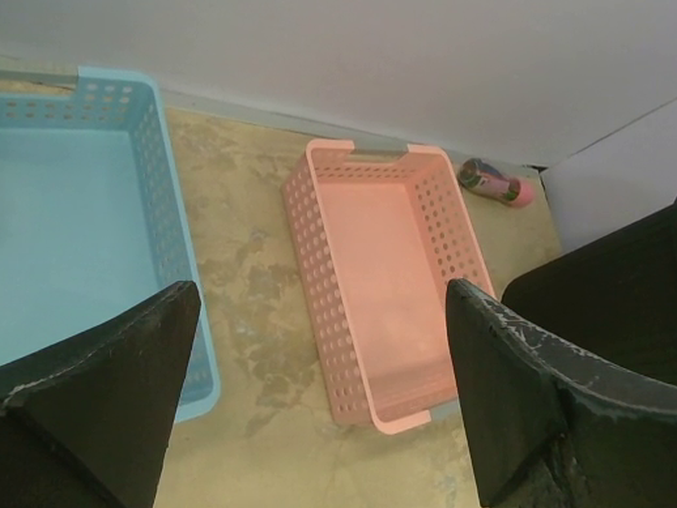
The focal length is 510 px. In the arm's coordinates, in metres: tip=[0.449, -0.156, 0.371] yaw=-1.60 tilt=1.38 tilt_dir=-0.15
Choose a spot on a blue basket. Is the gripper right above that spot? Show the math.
Blue basket: at (29, 214)
Where the gripper would land: (107, 419)
Offset right in the picture ~ -0.098 m
Offset up in the picture ~ 0.157 m
Picture right, in the arm's axes = (cos(yaw), sin(yaw)) = (cos(-1.60), sin(-1.60)) = (-0.029, -1.000)
Picture up, in the arm's axes = (-sin(yaw), cos(yaw)) = (1.000, -0.029)
Move = offset right * picture right + offset up * picture up = -0.098 * (-0.029, -1.000) + 0.157 * (1.000, -0.029) = (0.160, 0.093) m
Target = tip + move = (0.449, -0.156) + (0.160, 0.093) = (0.609, -0.063) m
Distance to move = sqrt(0.160**2 + 0.093**2) = 0.185 m
Lined up (within 0.02 m)? 0.185 >= 0.02, so no
